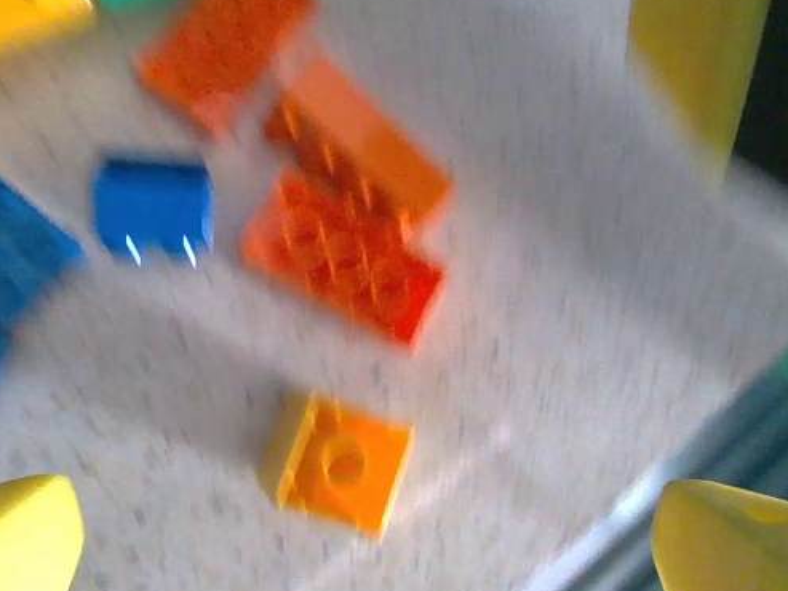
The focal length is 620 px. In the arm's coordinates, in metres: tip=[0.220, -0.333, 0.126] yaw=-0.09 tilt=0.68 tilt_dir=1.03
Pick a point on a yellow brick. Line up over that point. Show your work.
Yellow brick: at (341, 462)
Going straight down, the gripper lands at: (246, 430)
Offset right in the image ≈ 0.020 m
Offset up in the image ≈ -0.005 m
Image right, in the arm's axes = (cos(yaw), sin(yaw)) = (cos(-0.09), sin(-0.09)) = (0.996, -0.090)
Image up, in the arm's axes = (-sin(yaw), cos(yaw)) = (0.090, 0.996)
Move = offset right × image right + offset up × image up = 0.020 × (0.996, -0.090) + (-0.005) × (0.090, 0.996) = (0.019, -0.007) m
Target = tip + move = (0.220, -0.333) + (0.019, -0.007) = (0.239, -0.340) m
Distance to move = √(0.019² + (-0.007)²) = 0.02025 m
Lined up already (within 0.02 m)? 0.02025 ≥ 0.02, so no
